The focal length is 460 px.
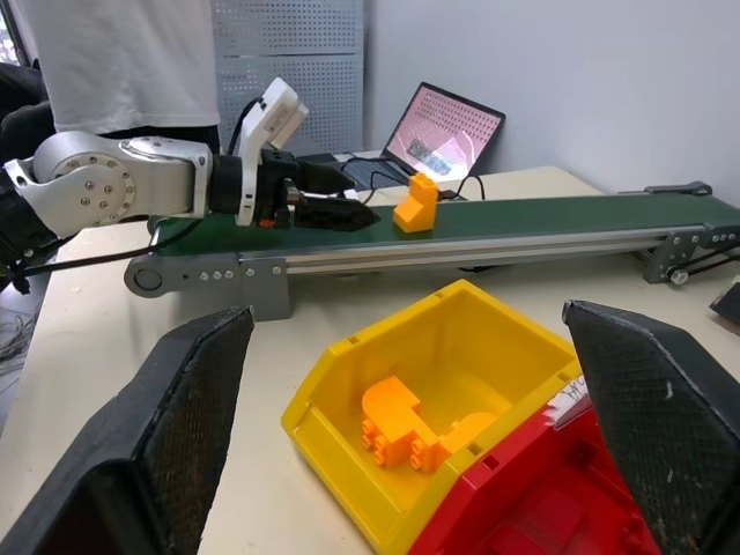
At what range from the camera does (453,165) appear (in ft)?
3.609

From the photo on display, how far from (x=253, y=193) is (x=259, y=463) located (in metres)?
0.195

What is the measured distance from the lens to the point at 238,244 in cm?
41.6

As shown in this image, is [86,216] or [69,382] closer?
[86,216]

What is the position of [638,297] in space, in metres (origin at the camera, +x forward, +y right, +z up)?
(0.505, 0.307, -0.022)

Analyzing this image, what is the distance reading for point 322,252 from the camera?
41.7cm

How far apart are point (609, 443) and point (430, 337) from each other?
27.9 cm

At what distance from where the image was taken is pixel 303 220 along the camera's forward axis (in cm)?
39.0

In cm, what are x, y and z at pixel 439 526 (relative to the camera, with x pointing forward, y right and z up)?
(21.9, 3.7, -12.0)

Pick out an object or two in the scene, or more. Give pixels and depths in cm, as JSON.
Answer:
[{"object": "person", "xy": [117, 58], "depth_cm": 83.8}]

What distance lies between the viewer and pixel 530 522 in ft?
0.860

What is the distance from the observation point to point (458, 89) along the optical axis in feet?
3.688

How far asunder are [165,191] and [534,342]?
0.291 metres

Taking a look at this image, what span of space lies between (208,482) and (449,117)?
116.9 centimetres

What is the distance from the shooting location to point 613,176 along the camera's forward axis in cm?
74.9

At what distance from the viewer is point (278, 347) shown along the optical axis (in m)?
0.409

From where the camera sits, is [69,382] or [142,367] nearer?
[142,367]

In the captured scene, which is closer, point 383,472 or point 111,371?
point 383,472
